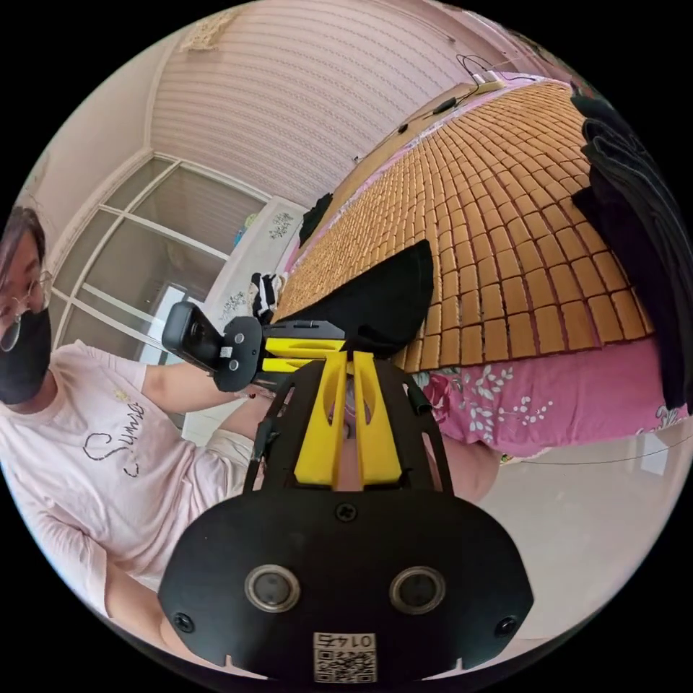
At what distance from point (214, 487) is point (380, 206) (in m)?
0.906

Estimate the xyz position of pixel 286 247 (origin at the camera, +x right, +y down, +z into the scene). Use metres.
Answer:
(-0.633, -1.094, 1.863)

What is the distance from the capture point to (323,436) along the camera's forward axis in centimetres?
7.1

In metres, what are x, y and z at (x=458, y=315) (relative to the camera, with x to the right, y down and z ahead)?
(0.136, -0.048, 0.230)

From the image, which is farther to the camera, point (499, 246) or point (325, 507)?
point (499, 246)

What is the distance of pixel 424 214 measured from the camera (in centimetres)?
35.2

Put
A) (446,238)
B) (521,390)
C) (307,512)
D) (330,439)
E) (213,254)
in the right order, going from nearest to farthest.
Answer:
(307,512), (330,439), (521,390), (446,238), (213,254)

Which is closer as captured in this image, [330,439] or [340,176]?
[330,439]

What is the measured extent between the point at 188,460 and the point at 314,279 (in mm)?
802

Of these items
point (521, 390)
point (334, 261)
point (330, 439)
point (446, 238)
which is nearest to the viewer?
point (330, 439)

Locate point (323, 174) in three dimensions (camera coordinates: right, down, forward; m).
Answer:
(-0.260, -1.817, 1.572)

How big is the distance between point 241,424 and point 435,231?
825 mm

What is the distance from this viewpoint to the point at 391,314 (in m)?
0.326

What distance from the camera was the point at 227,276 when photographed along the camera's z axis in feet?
5.170

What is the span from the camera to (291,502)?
4.6cm

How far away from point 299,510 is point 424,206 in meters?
0.510

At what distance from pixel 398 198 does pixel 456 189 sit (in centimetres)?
23.4

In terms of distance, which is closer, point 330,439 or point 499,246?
point 330,439

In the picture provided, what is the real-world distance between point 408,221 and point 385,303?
0.227 metres

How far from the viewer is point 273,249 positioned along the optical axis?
1.796 meters

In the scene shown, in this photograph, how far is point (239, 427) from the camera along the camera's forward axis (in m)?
0.656

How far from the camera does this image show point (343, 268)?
614mm

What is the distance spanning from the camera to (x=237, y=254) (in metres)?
1.630
